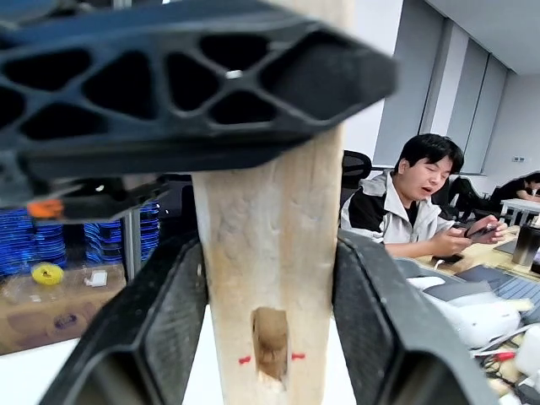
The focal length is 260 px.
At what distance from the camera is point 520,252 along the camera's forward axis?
1.050m

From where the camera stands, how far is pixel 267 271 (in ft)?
0.261

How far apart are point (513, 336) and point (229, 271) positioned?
2.178ft

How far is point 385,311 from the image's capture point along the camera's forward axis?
55 millimetres

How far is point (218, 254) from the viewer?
78 mm

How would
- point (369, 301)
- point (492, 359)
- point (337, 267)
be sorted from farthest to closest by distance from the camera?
point (492, 359), point (337, 267), point (369, 301)

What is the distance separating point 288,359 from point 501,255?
4.758 feet

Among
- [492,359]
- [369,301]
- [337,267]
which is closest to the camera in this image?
[369,301]

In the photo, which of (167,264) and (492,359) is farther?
(492,359)

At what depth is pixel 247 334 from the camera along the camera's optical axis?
87 millimetres

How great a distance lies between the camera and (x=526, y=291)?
31.41 inches

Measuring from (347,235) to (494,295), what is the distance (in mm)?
616

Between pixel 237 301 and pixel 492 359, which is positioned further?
pixel 492 359

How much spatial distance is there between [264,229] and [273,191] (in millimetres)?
11

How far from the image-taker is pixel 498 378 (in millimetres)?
449

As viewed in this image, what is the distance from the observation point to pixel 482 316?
463 millimetres

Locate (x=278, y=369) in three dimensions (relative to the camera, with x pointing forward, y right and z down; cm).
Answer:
(9.4, 0.3, 5.5)

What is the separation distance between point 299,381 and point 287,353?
0.013 metres

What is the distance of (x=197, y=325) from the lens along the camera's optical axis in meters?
0.078

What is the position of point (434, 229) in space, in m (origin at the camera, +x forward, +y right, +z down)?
(1.056, 0.680, 0.052)

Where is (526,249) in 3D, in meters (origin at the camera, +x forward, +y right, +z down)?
(1.023, 1.039, 0.129)

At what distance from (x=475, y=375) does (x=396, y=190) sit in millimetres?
1114

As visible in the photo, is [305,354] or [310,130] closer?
[310,130]
